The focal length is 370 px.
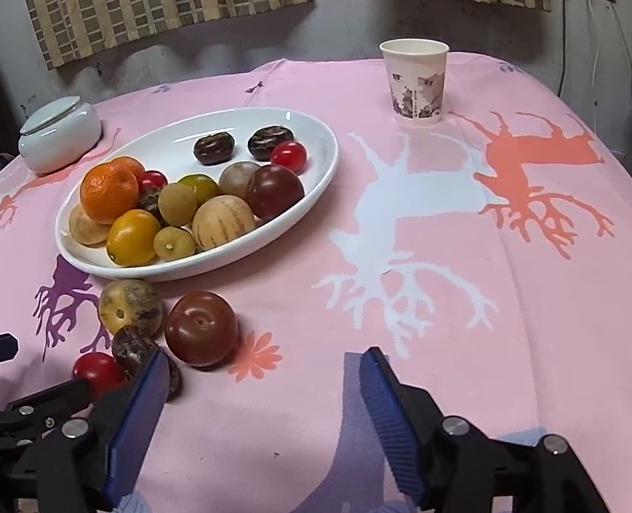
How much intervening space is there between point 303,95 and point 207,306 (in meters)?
0.356

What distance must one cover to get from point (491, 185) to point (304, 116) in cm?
18.5

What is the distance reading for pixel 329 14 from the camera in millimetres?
844

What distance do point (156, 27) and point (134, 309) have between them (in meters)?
0.961

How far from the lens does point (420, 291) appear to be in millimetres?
210

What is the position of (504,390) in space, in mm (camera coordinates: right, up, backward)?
(96, -65, -157)

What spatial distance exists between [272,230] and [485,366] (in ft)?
0.471

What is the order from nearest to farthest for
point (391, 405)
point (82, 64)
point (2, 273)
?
point (391, 405), point (2, 273), point (82, 64)

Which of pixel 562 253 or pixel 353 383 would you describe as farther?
pixel 562 253

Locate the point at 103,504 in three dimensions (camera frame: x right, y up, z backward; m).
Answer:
(-0.043, -0.053, -0.055)

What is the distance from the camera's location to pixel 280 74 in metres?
0.518

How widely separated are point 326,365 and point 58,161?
18.89 inches

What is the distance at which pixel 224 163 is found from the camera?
1.131 feet

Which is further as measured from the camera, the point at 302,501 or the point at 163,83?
the point at 163,83

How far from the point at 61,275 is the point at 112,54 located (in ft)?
3.552

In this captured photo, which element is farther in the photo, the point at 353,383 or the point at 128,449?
the point at 353,383

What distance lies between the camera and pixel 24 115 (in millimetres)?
1113

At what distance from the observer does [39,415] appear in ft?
0.375

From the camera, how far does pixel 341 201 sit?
282 millimetres

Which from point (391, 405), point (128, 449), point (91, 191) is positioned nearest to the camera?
point (128, 449)

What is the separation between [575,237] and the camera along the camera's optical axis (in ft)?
0.691

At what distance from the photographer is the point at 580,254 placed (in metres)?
0.200

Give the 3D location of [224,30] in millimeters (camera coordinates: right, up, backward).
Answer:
(-244, 663, -899)
